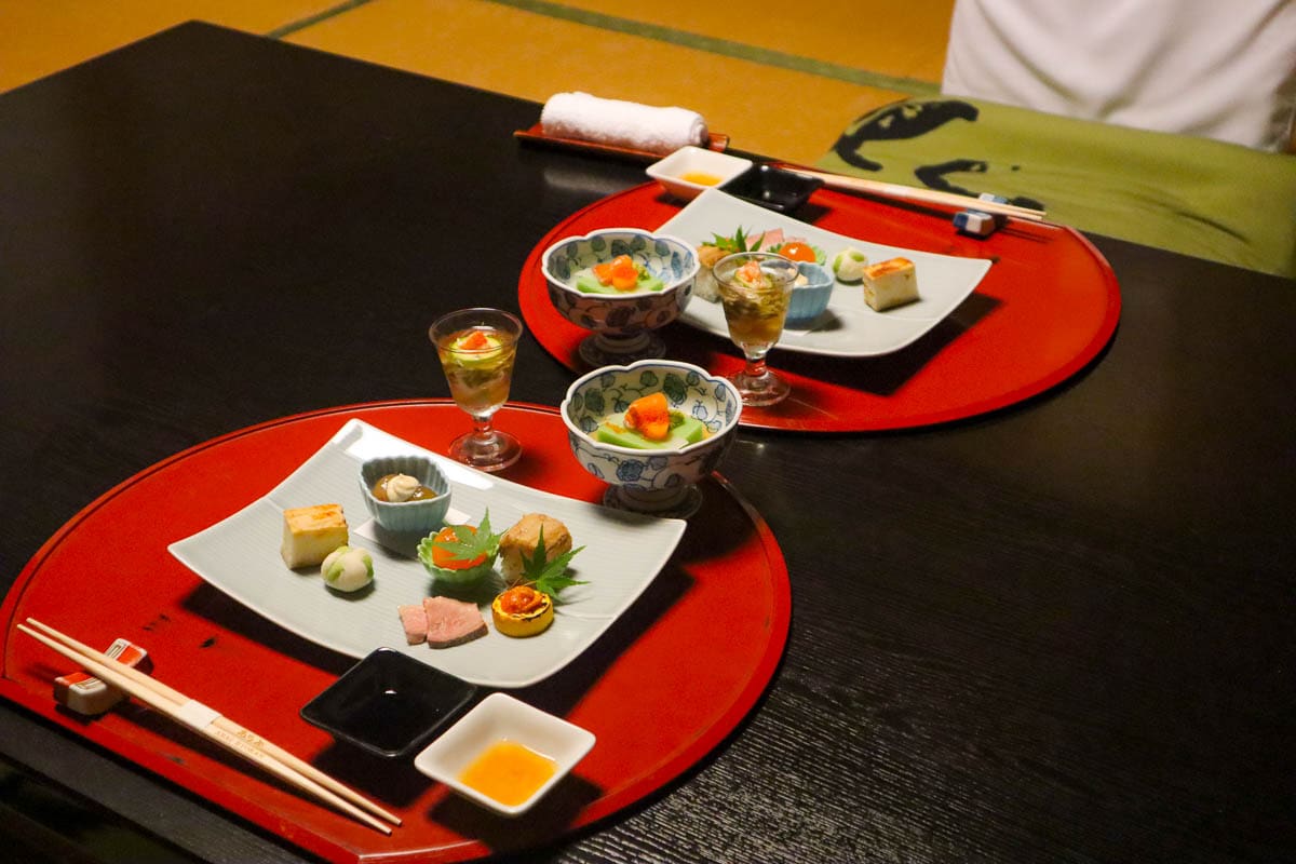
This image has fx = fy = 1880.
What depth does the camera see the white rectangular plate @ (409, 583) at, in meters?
1.046 meters

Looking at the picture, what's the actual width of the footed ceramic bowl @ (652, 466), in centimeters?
10.0 centimeters

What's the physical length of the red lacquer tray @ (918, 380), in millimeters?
418 millimeters

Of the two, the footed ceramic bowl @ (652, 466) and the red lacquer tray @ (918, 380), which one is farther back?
The red lacquer tray

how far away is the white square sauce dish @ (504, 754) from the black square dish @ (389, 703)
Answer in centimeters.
6.8 centimeters

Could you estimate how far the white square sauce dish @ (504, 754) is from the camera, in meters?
0.923 meters

